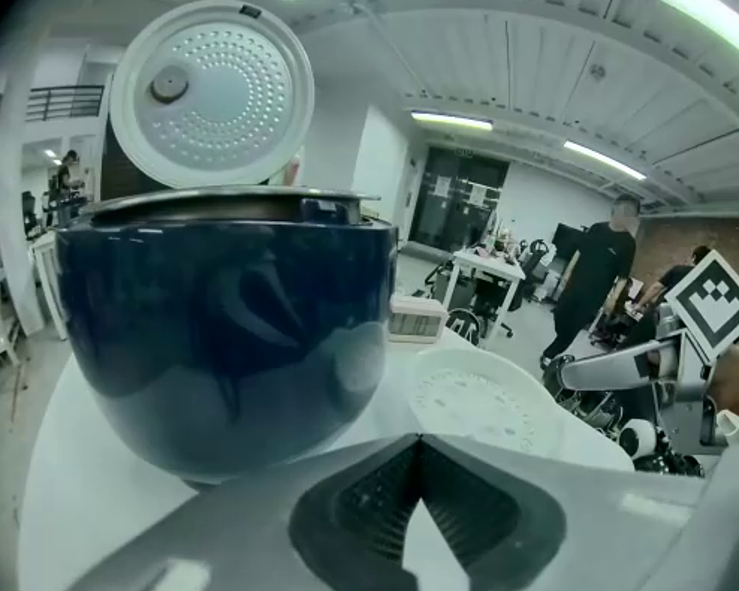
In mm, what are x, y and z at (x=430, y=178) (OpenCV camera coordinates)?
(1283, -2693, 4804)

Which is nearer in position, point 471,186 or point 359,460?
point 359,460

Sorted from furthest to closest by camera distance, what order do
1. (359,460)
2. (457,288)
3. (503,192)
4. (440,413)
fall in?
1. (503,192)
2. (457,288)
3. (440,413)
4. (359,460)

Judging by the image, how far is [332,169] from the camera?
323.8 cm

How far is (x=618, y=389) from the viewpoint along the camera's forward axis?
0.115 m

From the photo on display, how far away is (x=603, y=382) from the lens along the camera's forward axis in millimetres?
126

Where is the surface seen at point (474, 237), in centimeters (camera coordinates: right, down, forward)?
(105.7, -62.6, 214.1)

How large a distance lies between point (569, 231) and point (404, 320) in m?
5.022

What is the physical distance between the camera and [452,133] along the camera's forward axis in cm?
383.8

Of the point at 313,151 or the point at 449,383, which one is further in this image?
the point at 313,151

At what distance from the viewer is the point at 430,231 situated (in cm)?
513.8

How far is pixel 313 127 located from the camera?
3213mm

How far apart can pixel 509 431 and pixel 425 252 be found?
5182mm

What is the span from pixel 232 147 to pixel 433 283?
3.129 meters

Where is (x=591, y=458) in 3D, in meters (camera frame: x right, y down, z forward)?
(0.298, 0.222, 0.167)

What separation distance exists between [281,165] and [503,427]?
1.567 ft

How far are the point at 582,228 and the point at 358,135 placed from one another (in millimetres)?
4508

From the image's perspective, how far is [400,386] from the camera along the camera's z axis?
0.300 metres

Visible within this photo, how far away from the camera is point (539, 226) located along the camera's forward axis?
3.836 meters

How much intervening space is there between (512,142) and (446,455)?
183.56 inches

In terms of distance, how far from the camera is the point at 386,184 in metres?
3.855

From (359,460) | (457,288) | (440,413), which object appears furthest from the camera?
(457,288)

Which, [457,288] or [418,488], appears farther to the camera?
[457,288]
